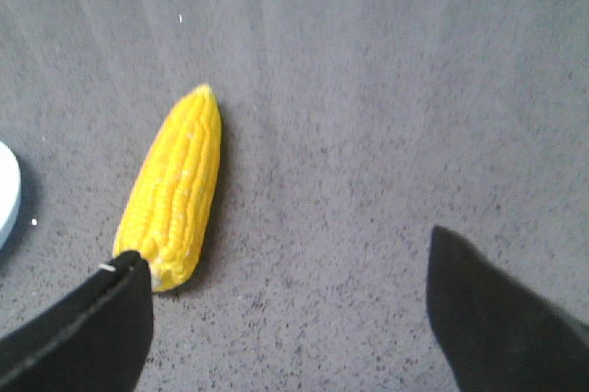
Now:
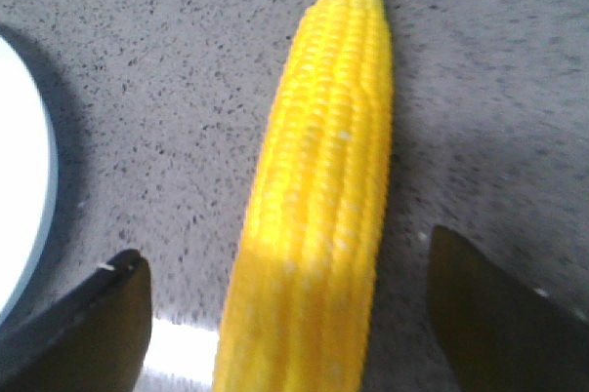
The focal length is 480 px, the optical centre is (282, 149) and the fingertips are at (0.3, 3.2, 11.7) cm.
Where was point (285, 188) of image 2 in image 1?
[158, 156]
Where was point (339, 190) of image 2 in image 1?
[186, 153]
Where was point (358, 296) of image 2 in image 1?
[196, 195]
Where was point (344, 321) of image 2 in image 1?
[186, 199]
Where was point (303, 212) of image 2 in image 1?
[166, 160]
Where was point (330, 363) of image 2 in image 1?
[178, 214]
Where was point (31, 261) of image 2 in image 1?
[0, 237]
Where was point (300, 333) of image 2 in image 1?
[161, 201]
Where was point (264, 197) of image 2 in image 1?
[147, 162]
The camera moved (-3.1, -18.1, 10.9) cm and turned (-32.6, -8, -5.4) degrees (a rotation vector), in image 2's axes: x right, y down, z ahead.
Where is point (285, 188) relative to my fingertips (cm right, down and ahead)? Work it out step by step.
Same point in image 1: (158, 156)
Lens distortion: small
Without the rotation = (158, 156) rotated by (32.6, 8, 5.4) degrees = (228, -155)
Disparity in y = -155 - 188 = -343 px
Pixels from centre = -155 - 149 = -304 px
Depth = (focal length · move down - pixels from centre · move ahead) / disparity = (480 · (-18.1) - (-304) · 10.9) / (-343) = (-8688 - (-3313.6)) / (-343) = -5374.4 / (-343) = 15.7 cm
Right of the camera = (x - centre x) · depth / focal length = (285 - 282) · 15.7 / 480 = 0.1 cm
Down from the camera = (y - centre y) · depth / focal length = (188 - 149) · 15.7 / 480 = 1.3 cm
From the fingertips = (right, down, depth) - fingertips = (0.1, 1.3, 15.7) - (0.3, 3.2, 11.7) = (-0.2, -1.9, 4.0) cm
Between the fingers? no
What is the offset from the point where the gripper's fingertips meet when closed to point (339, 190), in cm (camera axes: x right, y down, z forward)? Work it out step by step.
Same point in image 1: (186, 153)
Lens distortion: small
Without the rotation = (186, 153) rotated by (32.6, 8, 5.4) degrees = (260, -157)
Disparity in y = -157 - 190 = -347 px
Pixels from centre = -157 - 149 = -306 px
Depth = (focal length · move down - pixels from centre · move ahead) / disparity = (480 · (-18.1) - (-306) · 10.9) / (-347) = (-8688 - (-3335.4)) / (-347) = -5352.6 / (-347) = 15.4 cm
Right of the camera = (x - centre x) · depth / focal length = (339 - 282) · 15.4 / 480 = 1.8 cm
Down from the camera = (y - centre y) · depth / focal length = (190 - 149) · 15.4 / 480 = 1.3 cm
From the fingertips = (right, down, depth) - fingertips = (1.8, 1.3, 15.4) - (0.3, 3.2, 11.7) = (1.5, -1.9, 3.7) cm
Between the fingers? no
